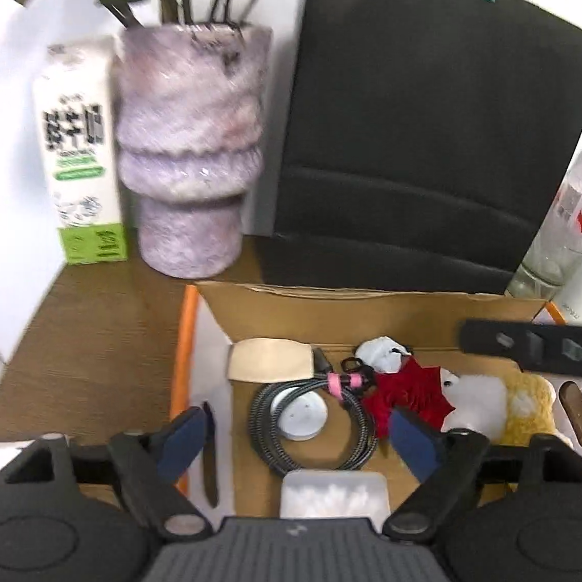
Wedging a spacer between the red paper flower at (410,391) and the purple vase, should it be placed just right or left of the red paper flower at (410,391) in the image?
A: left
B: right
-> A: left
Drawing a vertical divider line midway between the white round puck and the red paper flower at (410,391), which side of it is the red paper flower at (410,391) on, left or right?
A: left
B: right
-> B: right
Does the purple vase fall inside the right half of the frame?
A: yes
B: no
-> B: no
